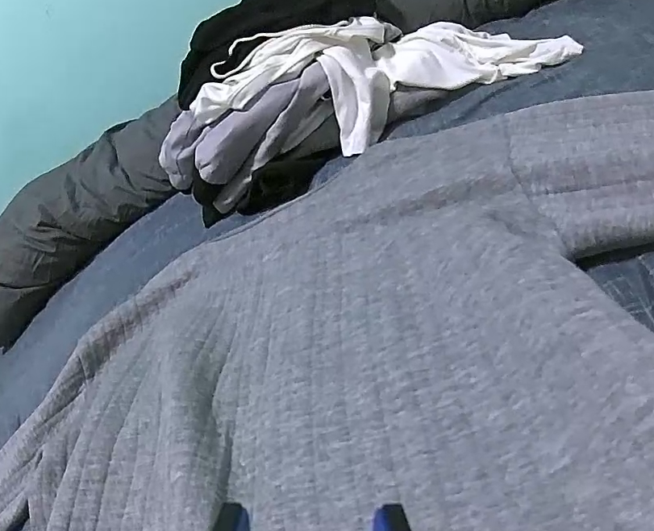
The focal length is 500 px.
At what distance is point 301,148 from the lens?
564 millimetres

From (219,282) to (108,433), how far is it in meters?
0.158

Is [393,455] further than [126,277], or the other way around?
[126,277]

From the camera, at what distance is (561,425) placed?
15.9 centimetres

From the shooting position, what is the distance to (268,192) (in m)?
0.548

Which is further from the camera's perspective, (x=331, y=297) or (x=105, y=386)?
(x=105, y=386)

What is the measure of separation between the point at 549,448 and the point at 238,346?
23.0 centimetres

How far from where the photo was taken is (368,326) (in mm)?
265

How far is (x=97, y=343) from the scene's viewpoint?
18.25 inches

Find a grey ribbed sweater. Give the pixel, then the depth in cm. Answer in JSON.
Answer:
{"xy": [393, 340], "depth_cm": 24.4}

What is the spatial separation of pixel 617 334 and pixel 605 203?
0.087 m

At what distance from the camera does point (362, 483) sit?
189 millimetres

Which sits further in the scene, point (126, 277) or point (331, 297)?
point (126, 277)

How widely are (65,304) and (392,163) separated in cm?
67.1

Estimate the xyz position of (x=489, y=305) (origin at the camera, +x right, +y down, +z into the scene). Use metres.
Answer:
(0.076, 0.016, 0.223)

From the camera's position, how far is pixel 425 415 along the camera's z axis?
0.647ft

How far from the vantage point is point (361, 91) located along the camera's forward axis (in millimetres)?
521

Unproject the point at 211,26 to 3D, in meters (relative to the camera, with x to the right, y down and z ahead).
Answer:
(-0.154, -0.350, 0.633)
